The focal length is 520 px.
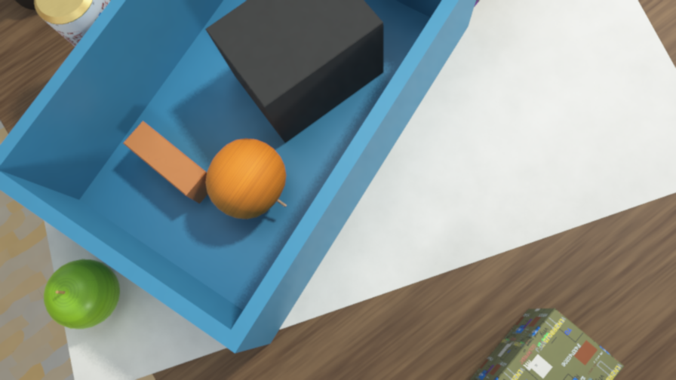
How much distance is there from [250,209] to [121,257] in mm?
114

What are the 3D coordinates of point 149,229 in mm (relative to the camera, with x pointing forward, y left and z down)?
(520, 189, 40)

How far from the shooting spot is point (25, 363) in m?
1.253

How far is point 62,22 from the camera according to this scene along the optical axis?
0.436 m

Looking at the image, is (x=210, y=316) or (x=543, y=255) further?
(x=543, y=255)

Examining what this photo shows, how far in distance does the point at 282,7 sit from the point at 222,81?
12.9cm

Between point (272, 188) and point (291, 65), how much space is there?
0.353 ft

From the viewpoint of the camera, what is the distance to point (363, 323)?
1.589ft

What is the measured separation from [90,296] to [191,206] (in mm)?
123

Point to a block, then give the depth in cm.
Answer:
[168, 161], 49.3 cm

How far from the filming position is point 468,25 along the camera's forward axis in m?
0.539

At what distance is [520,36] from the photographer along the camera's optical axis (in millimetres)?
537

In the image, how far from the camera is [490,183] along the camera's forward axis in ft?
1.654

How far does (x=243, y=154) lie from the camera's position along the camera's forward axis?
0.452 m

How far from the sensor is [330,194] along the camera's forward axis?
0.392 metres

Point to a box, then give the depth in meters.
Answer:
(300, 56), 0.443 meters

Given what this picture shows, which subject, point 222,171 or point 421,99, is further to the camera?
point 421,99

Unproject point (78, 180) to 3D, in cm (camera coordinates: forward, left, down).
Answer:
(51.7, 25.9, -0.9)
